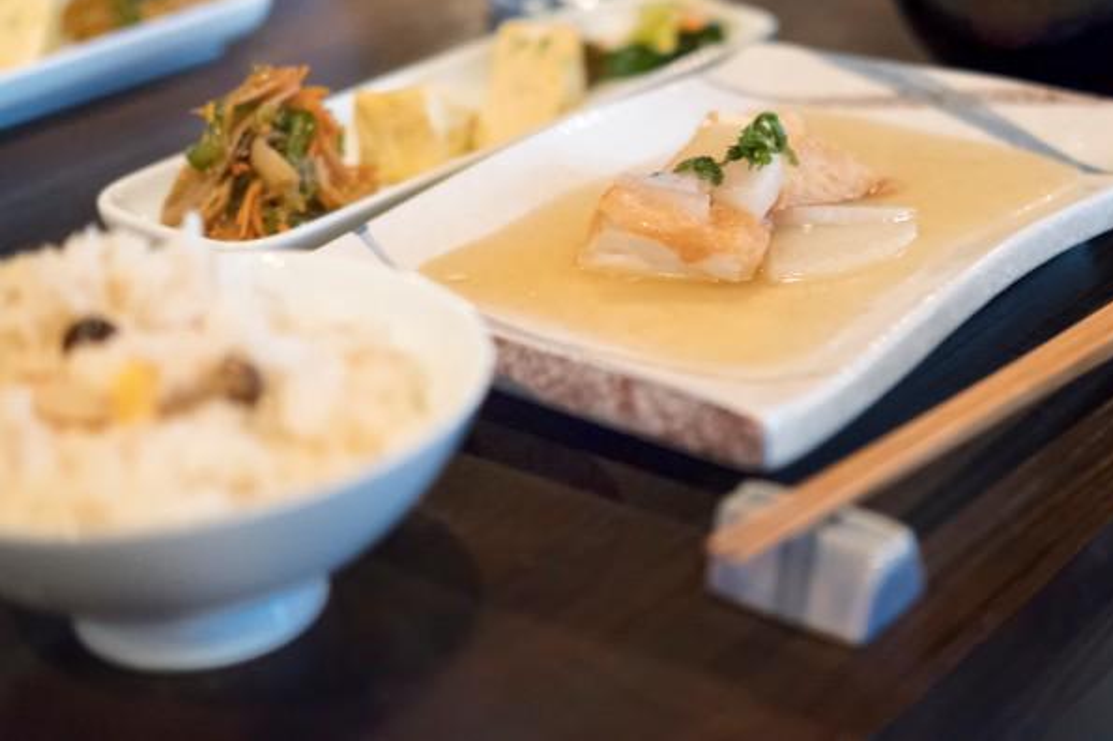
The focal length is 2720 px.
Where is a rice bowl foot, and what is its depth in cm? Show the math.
Pixel: (206, 631)
Opposite edges: (88, 650), (320, 612)
Span in pixels = √((320 − 88)² + (650 − 612)²) = 235 px
Actual span ≈ 5.0 cm
Distance = focal length × actual span / span in pixels = 2720 × 5.0 / 235 = 57.9 cm
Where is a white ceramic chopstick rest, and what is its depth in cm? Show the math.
Pixel: (823, 571)
Opposite edges: (711, 560), (921, 586)
Span in pixels = √((921 − 711)² + (586 − 560)²) = 212 px
Actual span ≈ 4.5 cm
Distance = focal length × actual span / span in pixels = 2720 × 4.5 / 212 = 57.7 cm
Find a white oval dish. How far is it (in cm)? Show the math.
Pixel: (449, 85)
Opposite edges: (113, 225), (764, 12)
Span in pixels = √((764 − 113)² + (225 − 12)²) = 685 px
Actual span ≈ 21.5 cm
Distance = focal length × actual span / span in pixels = 2720 × 21.5 / 685 = 85.4 cm
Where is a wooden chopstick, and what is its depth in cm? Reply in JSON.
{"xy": [1016, 384], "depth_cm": 62.0}
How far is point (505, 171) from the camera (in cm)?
74.3
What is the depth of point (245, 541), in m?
0.542
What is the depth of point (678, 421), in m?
0.620
